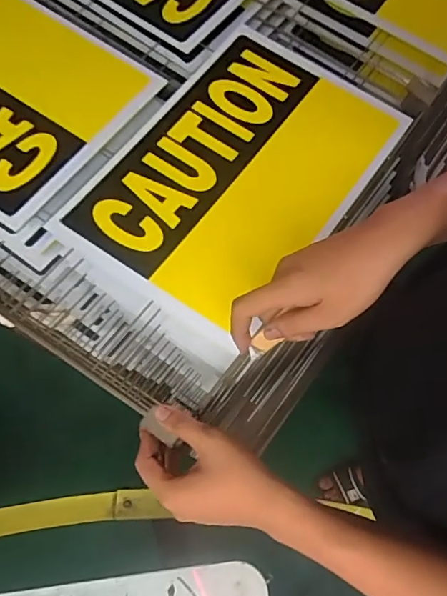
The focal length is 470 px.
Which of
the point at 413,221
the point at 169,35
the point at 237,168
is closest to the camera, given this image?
the point at 413,221

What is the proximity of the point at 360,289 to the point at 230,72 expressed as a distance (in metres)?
0.372

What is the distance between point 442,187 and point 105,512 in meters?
0.641

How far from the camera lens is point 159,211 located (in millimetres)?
550

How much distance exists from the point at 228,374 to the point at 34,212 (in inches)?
10.84

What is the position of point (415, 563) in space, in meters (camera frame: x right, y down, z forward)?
(0.147, 0.205, 0.323)

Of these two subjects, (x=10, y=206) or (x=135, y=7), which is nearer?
(x=10, y=206)

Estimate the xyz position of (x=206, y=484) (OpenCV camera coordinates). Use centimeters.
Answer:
(-1.2, 15.9, 39.1)

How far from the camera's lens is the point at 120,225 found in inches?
21.52

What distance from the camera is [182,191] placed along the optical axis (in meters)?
0.555

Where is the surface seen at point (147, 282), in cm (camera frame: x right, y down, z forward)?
(-7.2, -1.1, 51.5)

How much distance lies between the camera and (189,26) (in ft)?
2.140

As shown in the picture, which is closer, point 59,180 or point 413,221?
point 413,221

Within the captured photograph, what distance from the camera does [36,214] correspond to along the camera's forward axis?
22.17 inches

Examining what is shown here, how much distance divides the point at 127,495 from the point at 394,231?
1.881 ft

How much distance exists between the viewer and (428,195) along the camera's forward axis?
0.377 metres

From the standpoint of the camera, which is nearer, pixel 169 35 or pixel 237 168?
pixel 237 168

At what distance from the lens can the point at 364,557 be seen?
1.102ft

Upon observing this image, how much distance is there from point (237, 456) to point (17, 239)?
36.5 cm

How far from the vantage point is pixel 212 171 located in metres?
0.558

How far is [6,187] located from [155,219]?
0.164 m

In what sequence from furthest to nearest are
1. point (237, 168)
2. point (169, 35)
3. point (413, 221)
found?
point (169, 35) → point (237, 168) → point (413, 221)

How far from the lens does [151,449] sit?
440 millimetres
